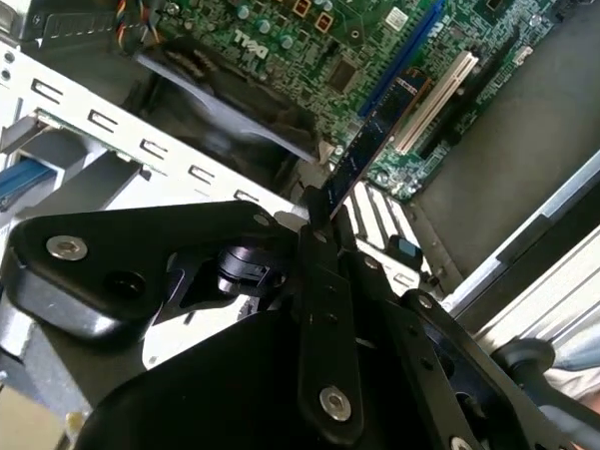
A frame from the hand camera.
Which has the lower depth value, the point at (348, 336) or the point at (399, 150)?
The point at (348, 336)
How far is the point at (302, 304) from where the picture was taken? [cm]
Around 8.3 centimetres
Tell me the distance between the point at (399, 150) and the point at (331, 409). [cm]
Around 28.2 centimetres
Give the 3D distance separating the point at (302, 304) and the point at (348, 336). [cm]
Around 1.1 centimetres
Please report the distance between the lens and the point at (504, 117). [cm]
Around 29.2 centimetres
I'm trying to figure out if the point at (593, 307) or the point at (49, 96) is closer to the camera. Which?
The point at (49, 96)
